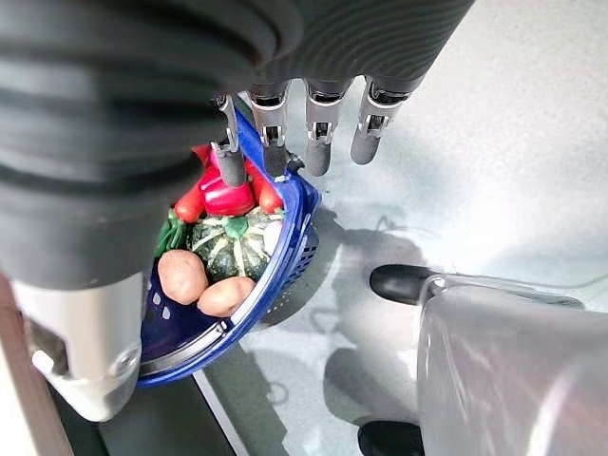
How far do you reckon the surface at (344, 314) is from the surface at (379, 60)? Round it.

roughly 54 cm

Depth reading at the surface at (290, 194)? Round it.

roughly 29 cm

What is the distance between the camera and the surface at (344, 314)? Round it.

roughly 58 cm

Give the depth of the surface at (55, 284) relative to the camera. Round it.

roughly 5 cm

Depth to the surface at (45, 386), please. Round it.

roughly 27 cm

Length of the straight line joining the surface at (45, 386) and the surface at (55, 284)? Round it.

roughly 31 cm

